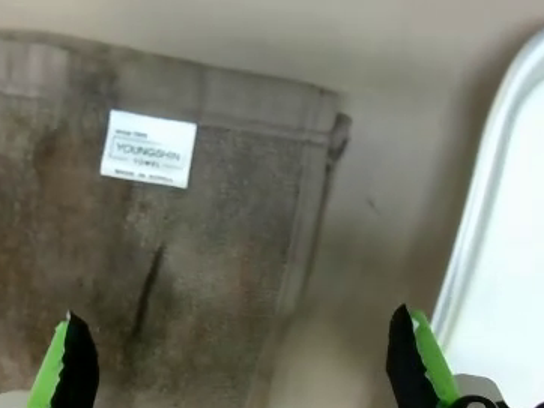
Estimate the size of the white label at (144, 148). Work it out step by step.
Actual size ≈ 3.1 cm
Edges: (106, 142), (192, 156)
Size in pixels = √((192 - 106)² + (156 - 142)²) = 87 px
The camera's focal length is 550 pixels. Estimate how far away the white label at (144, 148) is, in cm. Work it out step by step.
Depth = focal length × actual size / size in pixels = 550 × 3.1 / 87 = 19.6 cm
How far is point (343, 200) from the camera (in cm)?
19.0
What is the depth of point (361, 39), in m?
0.185
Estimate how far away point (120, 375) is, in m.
0.196
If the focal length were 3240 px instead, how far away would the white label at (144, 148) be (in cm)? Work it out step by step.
Depth = focal length × actual size / size in pixels = 3240 × 3.1 / 87 = 115.4 cm
